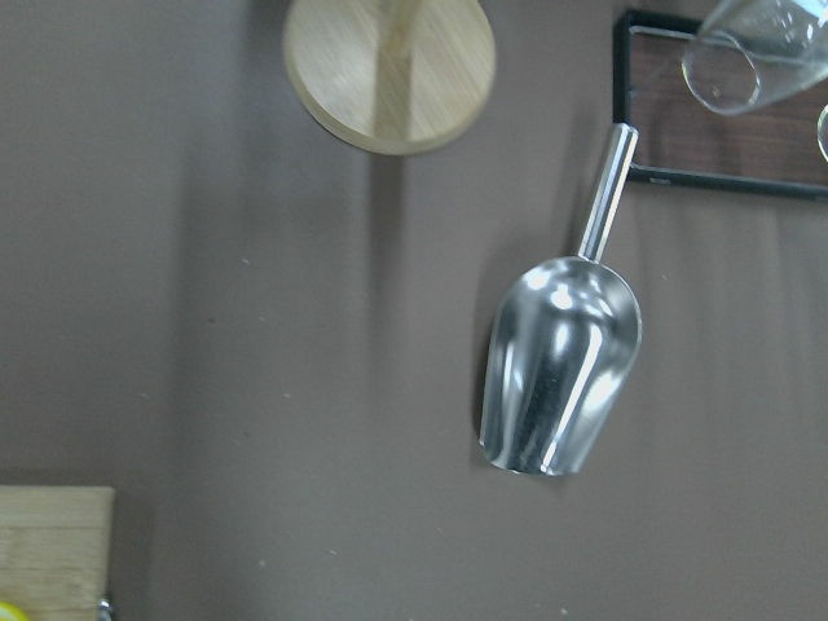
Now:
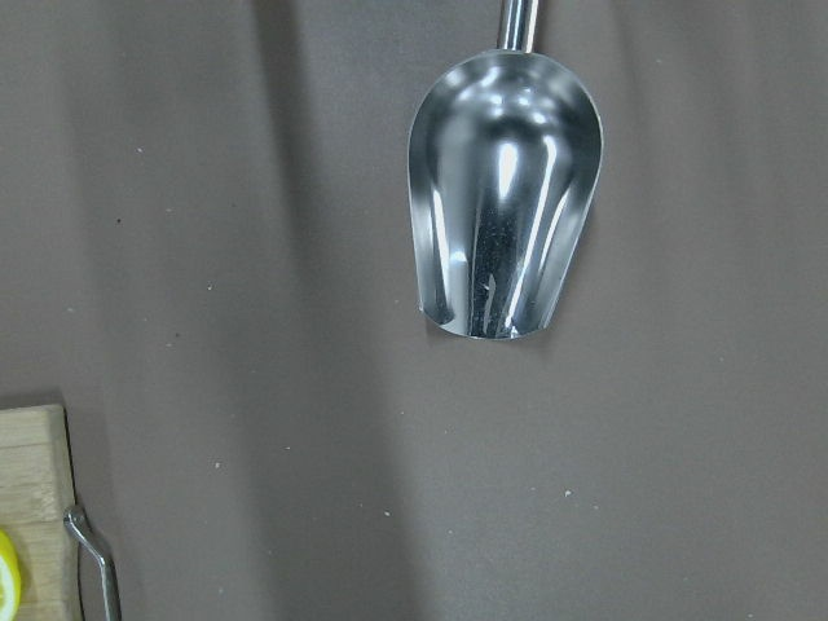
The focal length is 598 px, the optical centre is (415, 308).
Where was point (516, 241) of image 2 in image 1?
[560, 400]
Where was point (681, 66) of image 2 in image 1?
[675, 284]
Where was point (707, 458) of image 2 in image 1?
[666, 591]
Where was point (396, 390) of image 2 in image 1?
[436, 509]
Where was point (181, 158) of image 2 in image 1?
[281, 274]
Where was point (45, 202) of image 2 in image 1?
[140, 288]
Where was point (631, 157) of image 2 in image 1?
[636, 345]
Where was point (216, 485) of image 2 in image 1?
[258, 584]
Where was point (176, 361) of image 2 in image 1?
[241, 459]
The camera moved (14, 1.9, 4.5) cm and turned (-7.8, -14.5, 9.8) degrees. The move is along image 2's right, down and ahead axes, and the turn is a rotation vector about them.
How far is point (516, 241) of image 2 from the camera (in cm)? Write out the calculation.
In image 1: (560, 400)
Lens distortion: small
Corrected for the turn = (560, 400) rotated by (7.8, 14.5, -9.8) degrees = (740, 281)
Parallax in x = 740 − 516 = 224 px
Pixels from centre = 740 − 415 = 325 px
Depth = (focal length × move right − pixels from centre × move ahead) ÷ parallax = (598 × 14 − 325 × 4.5) ÷ 224 = (8372 − 1462.5) ÷ 224 = 6909.5 ÷ 224 = 30.8 cm
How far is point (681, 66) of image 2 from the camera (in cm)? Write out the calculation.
In image 1: (675, 284)
Lens distortion: small
Corrected for the turn = (675, 284) rotated by (7.8, 14.5, -9.8) degrees = (873, 123)
Parallax in x = 873 − 681 = 192 px
Pixels from centre = 873 − 415 = 458 px
Depth = (focal length × move right − pixels from centre × move ahead) ÷ parallax = (598 × 14 − 458 × 4.5) ÷ 192 = (8372 − 2061) ÷ 192 = 6311 ÷ 192 = 32.9 cm
